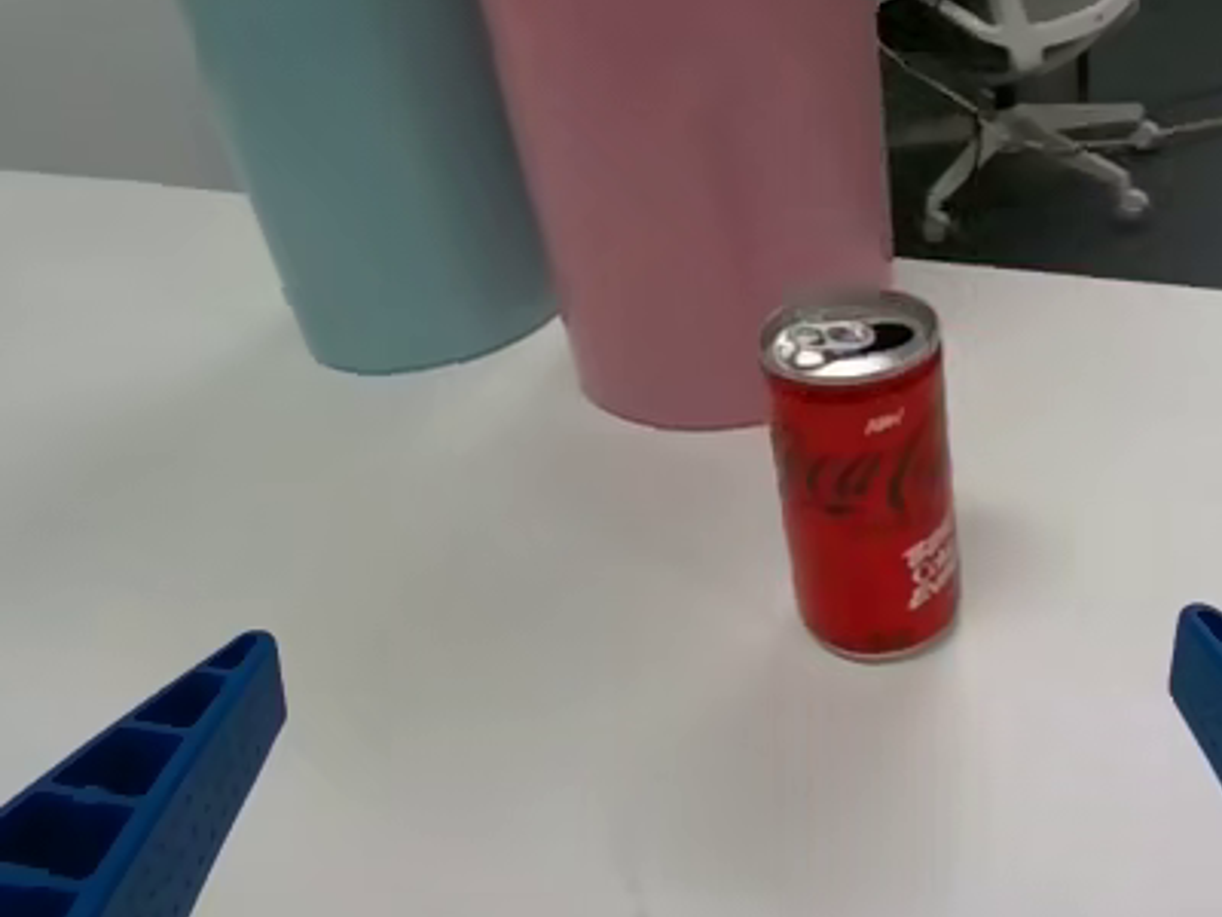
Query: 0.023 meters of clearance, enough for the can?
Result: no
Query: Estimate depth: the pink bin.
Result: 0.427 meters
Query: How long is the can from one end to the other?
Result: 0.111 meters
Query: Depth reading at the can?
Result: 0.332 meters
